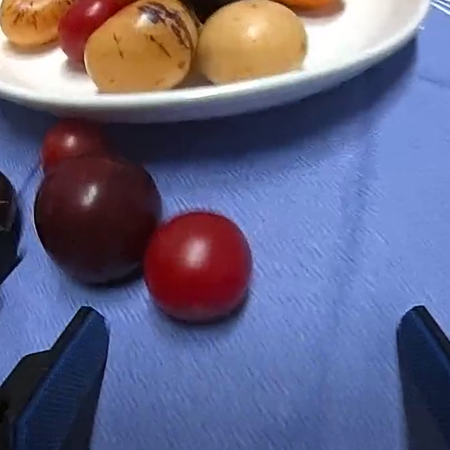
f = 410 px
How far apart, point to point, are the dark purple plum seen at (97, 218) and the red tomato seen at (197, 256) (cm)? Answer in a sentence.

The 3D distance between the dark purple plum and the red tomato comes to 3.0 cm.

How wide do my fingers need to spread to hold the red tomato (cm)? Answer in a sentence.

To fit around the red tomato, the fingers should spread 3.0 cm.

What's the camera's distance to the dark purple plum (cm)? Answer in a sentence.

From the lens, the dark purple plum is about 10.8 cm away.

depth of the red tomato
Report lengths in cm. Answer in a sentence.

In camera coordinates, the red tomato has a depth of 10.5 cm.

